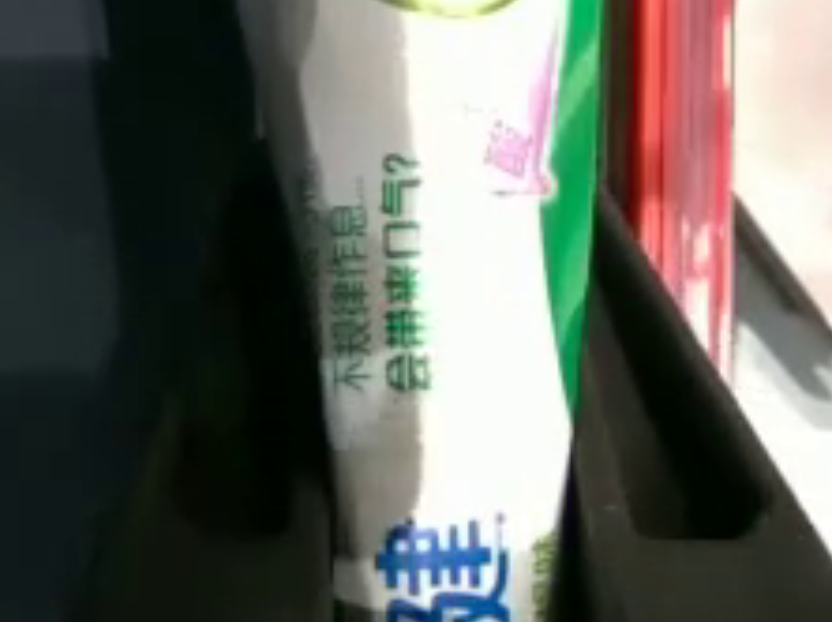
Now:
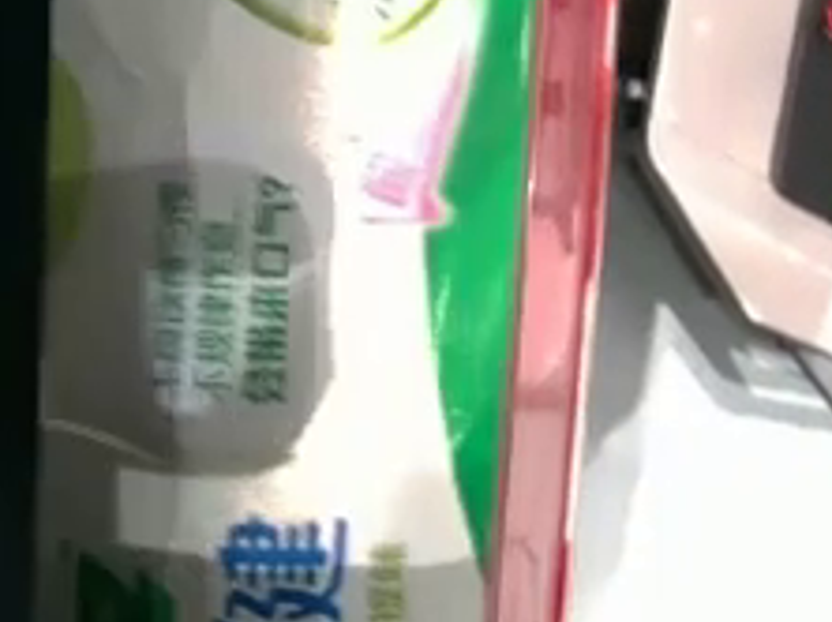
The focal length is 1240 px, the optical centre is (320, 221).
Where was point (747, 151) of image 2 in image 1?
[821, 166]
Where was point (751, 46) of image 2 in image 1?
[817, 61]
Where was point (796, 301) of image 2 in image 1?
out of view
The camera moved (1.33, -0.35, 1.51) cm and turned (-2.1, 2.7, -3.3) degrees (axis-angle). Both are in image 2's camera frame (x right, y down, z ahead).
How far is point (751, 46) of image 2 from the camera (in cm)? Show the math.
Match in image 1: (817, 61)
Lens distortion: small
Corrected for the turn = (817, 61) rotated by (2.1, -2.7, 3.3) degrees = (762, 45)
Shift in x = 762 − 751 = 11 px
Pixels from centre = 762 − 320 = 442 px
Depth = (focal length × move right − pixels from centre × move ahead) / shift = (1240 × 1.33 − 442 × 1.51) / 11 = (1649.2 − 667.42) / 11 = 981.78 / 11 = 89.3 cm
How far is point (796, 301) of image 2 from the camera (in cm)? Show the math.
Match in image 1: out of view, so can't triangulate
Estimated depth ≈ 88.8 cm
